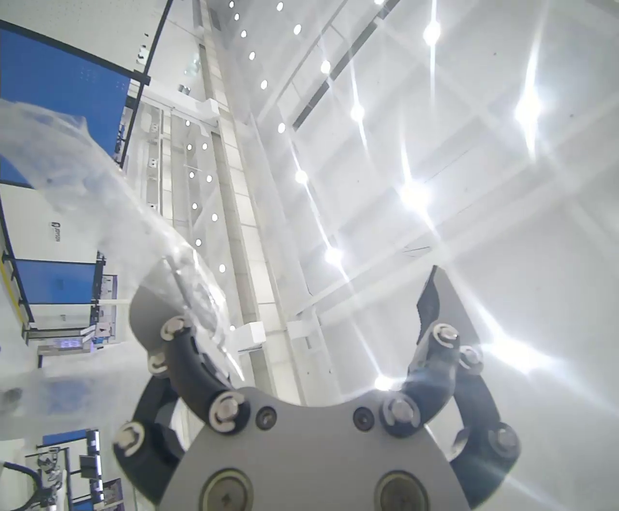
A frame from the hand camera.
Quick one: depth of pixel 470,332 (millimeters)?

Estimated at 84 millimeters.

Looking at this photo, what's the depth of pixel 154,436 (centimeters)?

6.7 centimeters, roughly.

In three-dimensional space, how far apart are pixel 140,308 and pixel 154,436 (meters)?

It comes to 0.041 meters.

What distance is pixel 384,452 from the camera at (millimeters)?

52 millimeters or so.

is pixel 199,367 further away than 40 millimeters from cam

yes

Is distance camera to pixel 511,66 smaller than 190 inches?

yes

